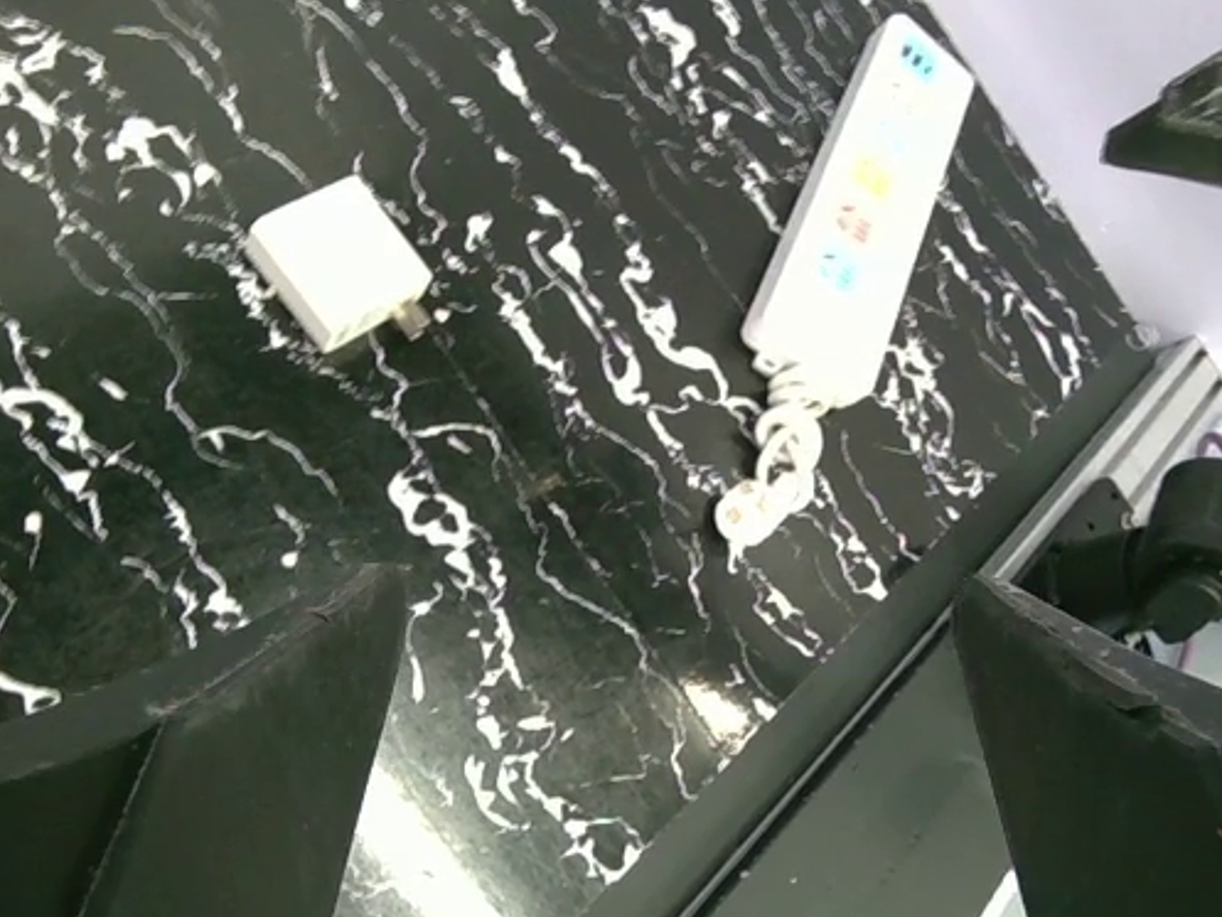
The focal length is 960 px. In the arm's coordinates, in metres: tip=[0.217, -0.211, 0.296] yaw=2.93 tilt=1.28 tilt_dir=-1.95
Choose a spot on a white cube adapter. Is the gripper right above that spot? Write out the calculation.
White cube adapter: at (330, 249)
Where the gripper would land: (328, 738)
Error right in the image ≈ -0.034 m
Error up in the image ≈ 0.198 m
Image right, in the arm's axes = (cos(yaw), sin(yaw)) = (cos(2.93), sin(2.93)) = (-0.978, 0.210)
Image up, in the arm's axes = (-sin(yaw), cos(yaw)) = (-0.210, -0.978)
Move = error right * image right + error up * image up = -0.034 * (-0.978, 0.210) + 0.198 * (-0.210, -0.978) = (-0.008, -0.201) m
New position = tip + move = (0.217, -0.211) + (-0.008, -0.201) = (0.209, -0.412) m
Distance to move = sqrt((-0.008)^2 + (-0.201)^2) = 0.201 m
Lined up (within 0.02 m)? 0.201 >= 0.02, so no
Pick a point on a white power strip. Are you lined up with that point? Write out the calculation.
White power strip: at (827, 306)
Where the gripper would land: (328, 738)
Error right in the image ≈ 0.232 m
Error up in the image ≈ 0.252 m
Image right, in the arm's axes = (cos(yaw), sin(yaw)) = (cos(2.93), sin(2.93)) = (-0.978, 0.210)
Image up, in the arm's axes = (-sin(yaw), cos(yaw)) = (-0.210, -0.978)
Move = error right * image right + error up * image up = 0.232 * (-0.978, 0.210) + 0.252 * (-0.210, -0.978) = (-0.280, -0.198) m
New position = tip + move = (0.217, -0.211) + (-0.280, -0.198) = (-0.063, -0.409) m
Distance to move = sqrt((-0.280)^2 + (-0.198)^2) = 0.343 m
Lined up (within 0.02 m)? 0.343 >= 0.02, so no
